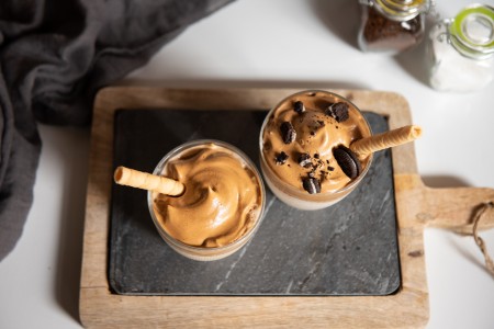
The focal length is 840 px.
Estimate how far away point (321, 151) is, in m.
0.617
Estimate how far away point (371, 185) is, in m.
0.674
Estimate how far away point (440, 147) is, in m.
0.714
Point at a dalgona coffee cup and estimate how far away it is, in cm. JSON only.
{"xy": [209, 200], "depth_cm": 60.6}
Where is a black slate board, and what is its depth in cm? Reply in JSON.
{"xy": [278, 239], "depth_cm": 65.8}
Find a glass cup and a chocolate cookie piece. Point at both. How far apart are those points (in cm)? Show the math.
Glass cup: pixel (219, 189), depth ≈ 61.3 cm
Chocolate cookie piece: pixel (347, 161), depth ≈ 61.5 cm
Offset across the image ≈ 9.6 cm
Depth offset = 61.5 - 61.3 = 0.2 cm
Straight-line distance = √(offset across the image² + depth offset²) = √(9.6² + 0.2²) = 9.6 cm
